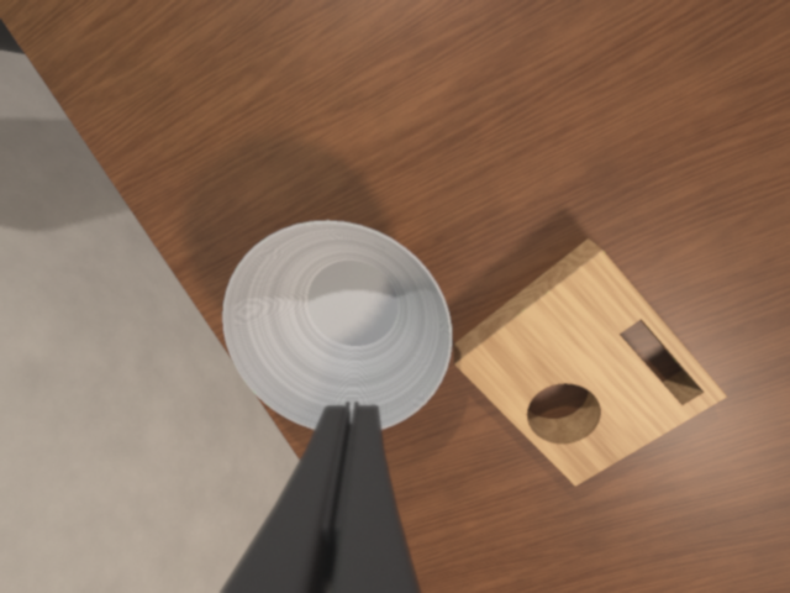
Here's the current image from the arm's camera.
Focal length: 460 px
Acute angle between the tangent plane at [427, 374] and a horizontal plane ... 63 degrees
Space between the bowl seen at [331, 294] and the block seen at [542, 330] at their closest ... 17 mm
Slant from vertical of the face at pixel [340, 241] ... 38 degrees
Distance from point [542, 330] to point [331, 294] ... 124 mm
